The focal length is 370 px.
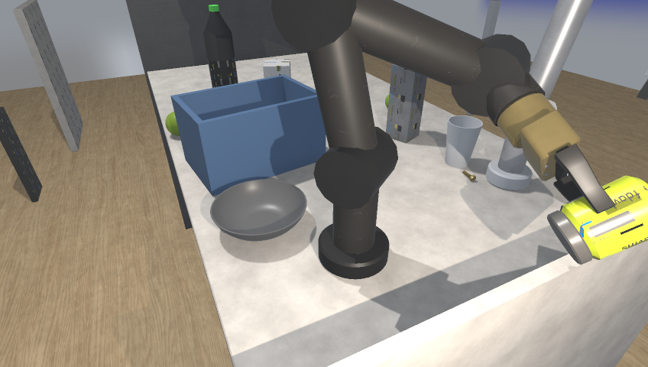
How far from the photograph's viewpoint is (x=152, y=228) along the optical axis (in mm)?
2121

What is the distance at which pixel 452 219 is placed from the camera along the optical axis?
2.434 ft

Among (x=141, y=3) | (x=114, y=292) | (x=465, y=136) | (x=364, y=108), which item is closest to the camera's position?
(x=364, y=108)

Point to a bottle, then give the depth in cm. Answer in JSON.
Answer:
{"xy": [219, 50], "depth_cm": 117.0}

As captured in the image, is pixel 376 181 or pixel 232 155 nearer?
pixel 376 181

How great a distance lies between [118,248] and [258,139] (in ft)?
5.172

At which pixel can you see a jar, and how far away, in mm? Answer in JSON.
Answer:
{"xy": [605, 225], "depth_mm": 393}

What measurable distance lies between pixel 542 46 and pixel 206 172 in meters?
0.711

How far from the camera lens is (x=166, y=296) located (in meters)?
1.710

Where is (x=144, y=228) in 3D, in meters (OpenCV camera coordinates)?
(-1.023, 0.260, 2.122)

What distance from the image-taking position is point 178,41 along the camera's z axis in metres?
1.639

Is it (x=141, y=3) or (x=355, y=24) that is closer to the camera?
(x=355, y=24)

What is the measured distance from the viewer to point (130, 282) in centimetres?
178.2

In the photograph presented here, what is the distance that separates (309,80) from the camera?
1.520 metres

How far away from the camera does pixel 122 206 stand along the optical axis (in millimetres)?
2305

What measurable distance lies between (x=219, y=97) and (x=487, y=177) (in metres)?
0.668

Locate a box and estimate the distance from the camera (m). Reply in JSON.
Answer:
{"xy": [405, 104], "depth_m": 0.979}

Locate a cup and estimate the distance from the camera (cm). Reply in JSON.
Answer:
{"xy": [461, 140], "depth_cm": 86.6}

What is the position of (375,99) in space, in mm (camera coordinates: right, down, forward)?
(185, -303, 1332)

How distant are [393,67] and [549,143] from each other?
1.940 feet

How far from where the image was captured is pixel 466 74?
49.8cm
